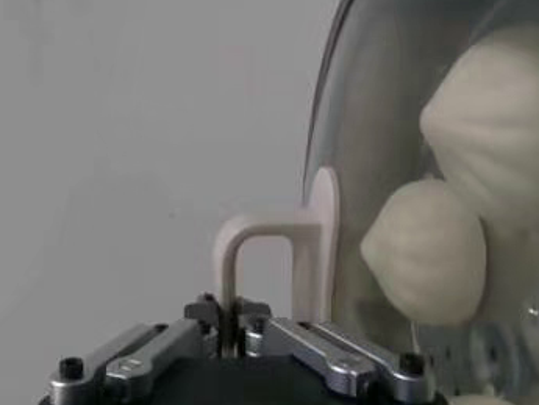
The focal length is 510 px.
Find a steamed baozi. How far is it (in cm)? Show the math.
Location: (424, 241)
Edge pixels: (384, 205), (475, 306)
Size in pixels = √((475 - 384)² + (306 - 205)²) = 136 px
True size ≈ 6.6 cm
Distance = focal length · true size / size in pixels = 510 · 6.6 / 136 = 24.8 cm
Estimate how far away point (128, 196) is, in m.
0.553
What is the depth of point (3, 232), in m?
0.561
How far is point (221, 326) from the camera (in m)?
0.234
